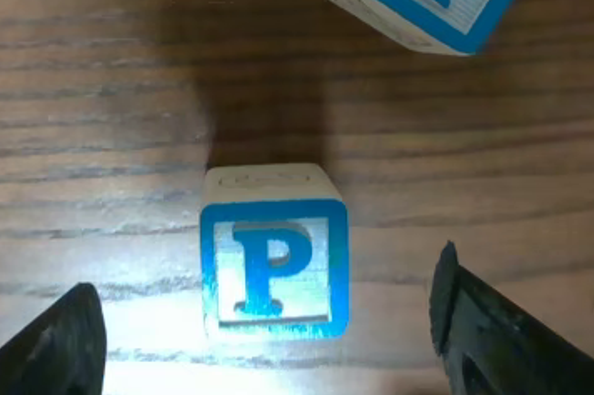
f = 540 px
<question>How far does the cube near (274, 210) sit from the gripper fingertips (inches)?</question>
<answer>0.9 inches</answer>
